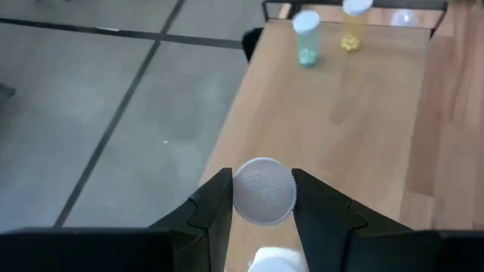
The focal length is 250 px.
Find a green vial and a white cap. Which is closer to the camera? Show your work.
Green vial: at (306, 38), depth ~ 26.5 cm
White cap: at (264, 191), depth ~ 9.7 cm
Compare the depths: 9.7 < 26.5
Answer: white cap
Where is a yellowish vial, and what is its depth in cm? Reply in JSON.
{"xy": [352, 23], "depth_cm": 26.1}
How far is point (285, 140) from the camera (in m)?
0.272
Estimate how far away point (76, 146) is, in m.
1.730
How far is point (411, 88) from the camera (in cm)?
25.6
